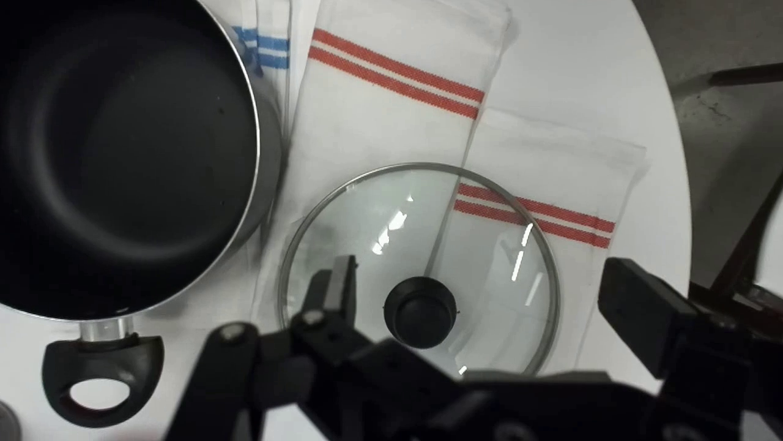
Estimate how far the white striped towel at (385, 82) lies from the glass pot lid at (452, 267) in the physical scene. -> 17.1 centimetres
